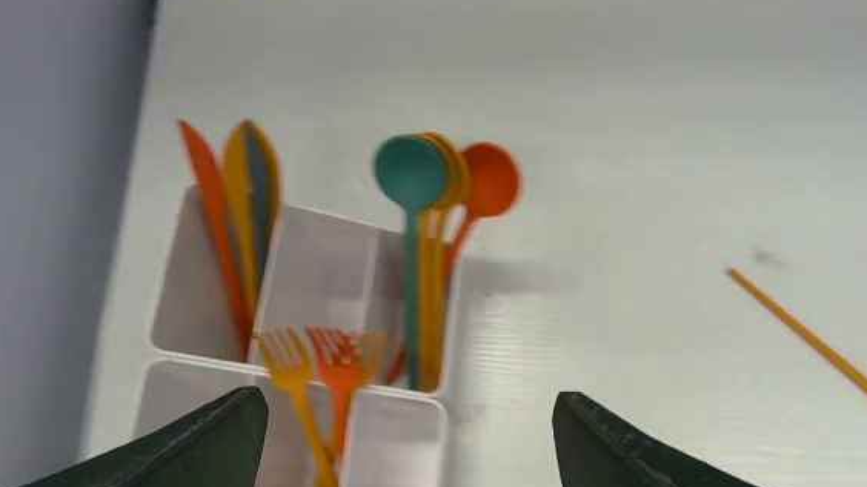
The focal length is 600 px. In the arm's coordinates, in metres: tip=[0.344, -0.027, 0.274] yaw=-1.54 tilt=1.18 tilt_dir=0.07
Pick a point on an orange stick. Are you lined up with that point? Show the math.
Orange stick: at (861, 381)
Where the gripper would land, going straight down: (459, 472)
Offset right in the image ≈ 0.258 m
Offset up in the image ≈ 0.054 m
Image right, in the arm's axes = (cos(yaw), sin(yaw)) = (cos(-1.54), sin(-1.54)) = (0.031, -1.000)
Image up, in the arm's axes = (-sin(yaw), cos(yaw)) = (1.000, 0.031)
Move = offset right · image right + offset up · image up = 0.258 · (0.031, -1.000) + 0.054 · (1.000, 0.031) = (0.062, -0.256) m
New position = tip + move = (0.344, -0.027) + (0.062, -0.256) = (0.406, -0.283) m
Distance to move = √(0.062² + (-0.256)²) = 0.263 m
Lined up (within 0.02 m)? 0.263 ≥ 0.02, so no
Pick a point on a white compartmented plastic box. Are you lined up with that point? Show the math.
White compartmented plastic box: at (332, 269)
Where the gripper would land, going straight down: (459, 472)
Offset right in the image ≈ -0.082 m
Offset up in the image ≈ 0.131 m
Image right, in the arm's axes = (cos(yaw), sin(yaw)) = (cos(-1.54), sin(-1.54)) = (0.031, -1.000)
Image up, in the arm's axes = (-sin(yaw), cos(yaw)) = (1.000, 0.031)
Move = offset right · image right + offset up · image up = -0.082 · (0.031, -1.000) + 0.131 · (1.000, 0.031) = (0.128, 0.086) m
New position = tip + move = (0.344, -0.027) + (0.128, 0.086) = (0.472, 0.059) m
Distance to move = √(0.128² + 0.086²) = 0.154 m
Lined up (within 0.02 m)? 0.154 ≥ 0.02, so no
